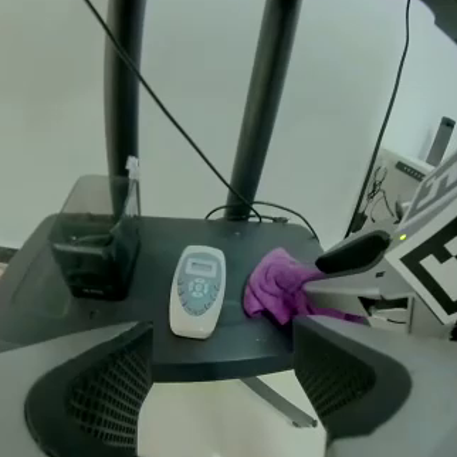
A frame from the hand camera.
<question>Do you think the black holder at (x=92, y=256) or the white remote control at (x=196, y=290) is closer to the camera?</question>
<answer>The black holder is in front.</answer>
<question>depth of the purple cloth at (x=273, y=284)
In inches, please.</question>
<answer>9.2 in, roughly.</answer>
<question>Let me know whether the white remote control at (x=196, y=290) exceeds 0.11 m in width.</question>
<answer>No.</answer>
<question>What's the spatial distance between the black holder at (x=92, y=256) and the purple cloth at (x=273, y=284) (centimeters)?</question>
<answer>19.1 cm</answer>
